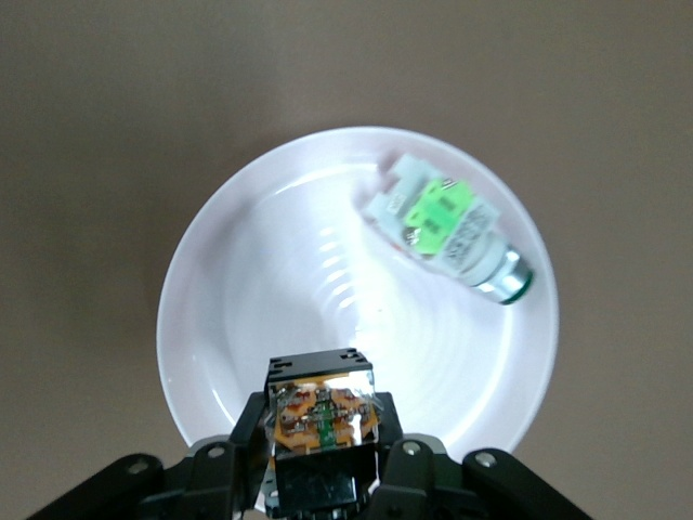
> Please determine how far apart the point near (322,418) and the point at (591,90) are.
~218mm
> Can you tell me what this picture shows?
It shows a pale round plate with a green and light-grey electrical part on it, and a clear-cased component at my gripper in front.
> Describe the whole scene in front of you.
A shiny, pale round plate sits on a plain brownish surface. On its upper right is a blurry electrical part with a bright green section and a silvery round end. At the bottom, my black gripper is at a clear-cased component with orange and green parts inside.
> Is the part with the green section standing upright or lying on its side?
Lying on its side
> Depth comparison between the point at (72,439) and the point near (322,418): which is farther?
the point at (72,439)
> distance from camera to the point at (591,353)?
~232mm
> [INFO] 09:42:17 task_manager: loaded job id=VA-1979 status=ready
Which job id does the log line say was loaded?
VA-1979
